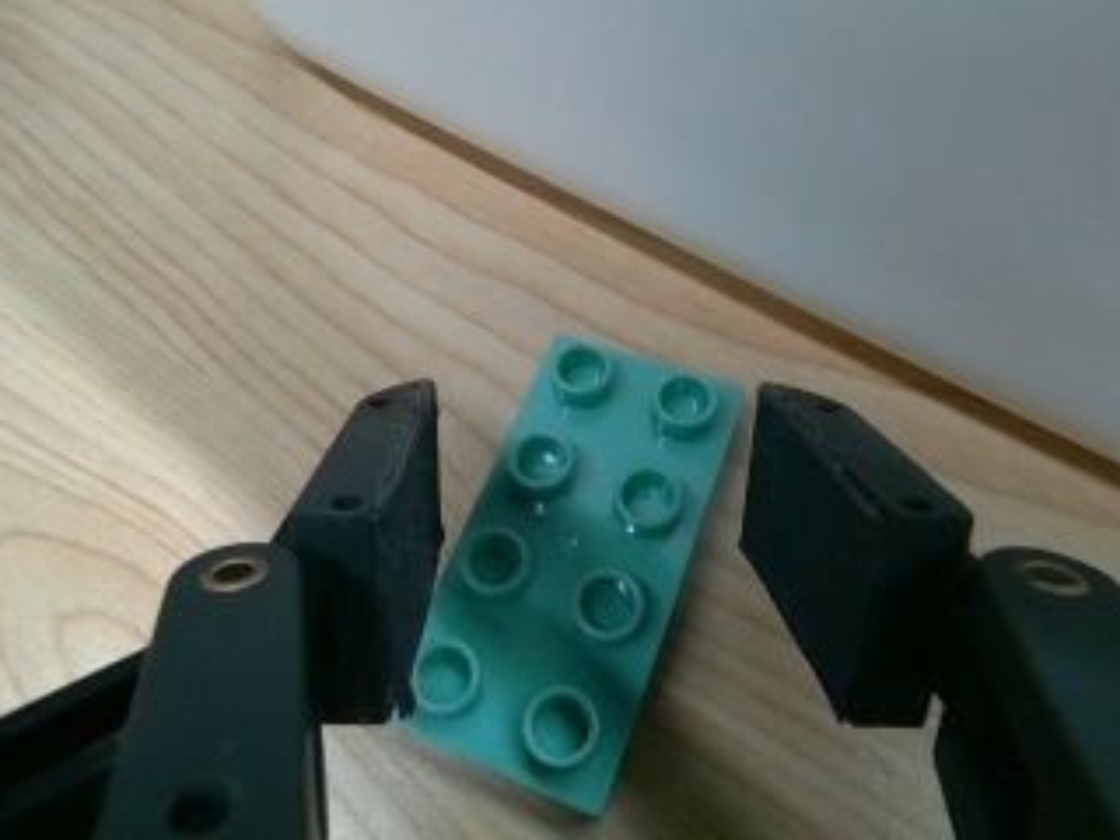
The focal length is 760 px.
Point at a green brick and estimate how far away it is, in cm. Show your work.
Location: (579, 579)
Edge pixels: (495, 772), (637, 358)
Size in pixels = sqrt((637 - 495)^2 + (772 - 358)^2) = 438 px
Actual size ≈ 6.2 cm
Distance from the camera = focal length * actual size / size in pixels = 760 * 6.2 / 438 = 10.8 cm
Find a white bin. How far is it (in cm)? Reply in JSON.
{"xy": [932, 194], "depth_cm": 8.8}
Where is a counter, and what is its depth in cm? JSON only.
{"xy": [57, 351], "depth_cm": 14.7}
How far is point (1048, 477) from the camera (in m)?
0.11
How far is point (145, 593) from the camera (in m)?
0.12
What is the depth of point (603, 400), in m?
0.12
